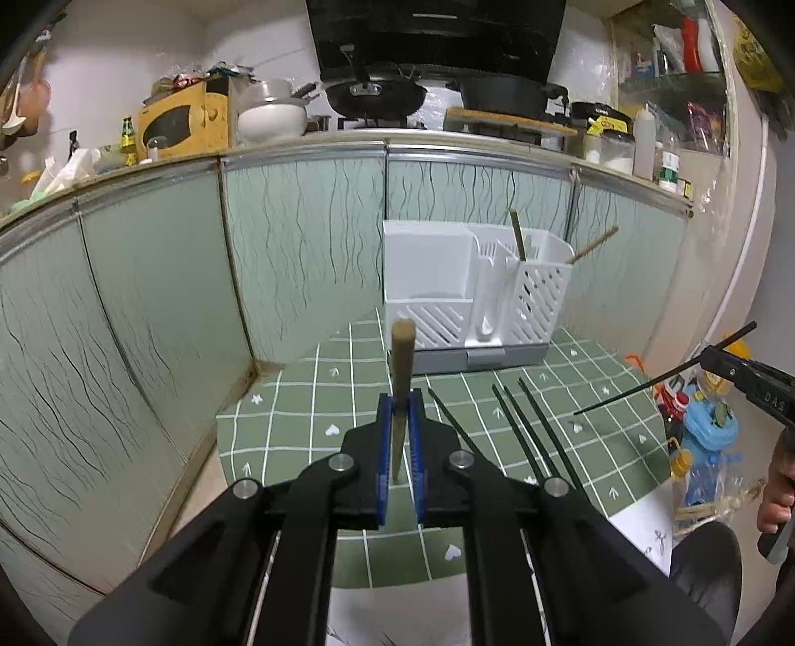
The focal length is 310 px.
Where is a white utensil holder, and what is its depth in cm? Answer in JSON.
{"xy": [484, 308], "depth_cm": 37.0}
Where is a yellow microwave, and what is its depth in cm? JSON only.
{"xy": [197, 120], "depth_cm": 67.3}
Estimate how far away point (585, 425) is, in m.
0.323
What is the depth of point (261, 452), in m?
0.282
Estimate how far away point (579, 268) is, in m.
0.676
